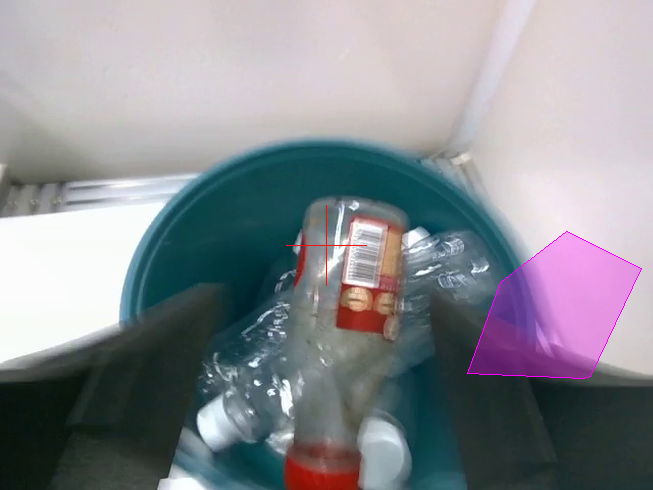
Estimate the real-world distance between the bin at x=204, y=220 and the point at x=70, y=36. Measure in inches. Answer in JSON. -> {"result_in": 15}
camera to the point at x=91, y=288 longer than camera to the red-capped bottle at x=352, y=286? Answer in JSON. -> {"result": true}
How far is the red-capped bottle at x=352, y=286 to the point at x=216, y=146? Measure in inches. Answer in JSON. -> {"result_in": 20}
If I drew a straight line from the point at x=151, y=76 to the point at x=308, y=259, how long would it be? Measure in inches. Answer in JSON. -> {"result_in": 18}
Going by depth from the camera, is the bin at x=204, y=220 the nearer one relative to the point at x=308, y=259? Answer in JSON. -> {"result": false}
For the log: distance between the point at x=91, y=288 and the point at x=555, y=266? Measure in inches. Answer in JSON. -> {"result_in": 24}
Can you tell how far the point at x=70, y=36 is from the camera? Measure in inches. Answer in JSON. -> {"result_in": 19}
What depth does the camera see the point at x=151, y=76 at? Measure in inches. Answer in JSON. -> {"result_in": 21}
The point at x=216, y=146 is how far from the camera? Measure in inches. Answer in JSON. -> {"result_in": 25}
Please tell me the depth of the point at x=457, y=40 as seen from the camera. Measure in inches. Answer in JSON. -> {"result_in": 22}
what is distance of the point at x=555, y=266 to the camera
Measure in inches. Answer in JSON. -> {"result_in": 21}
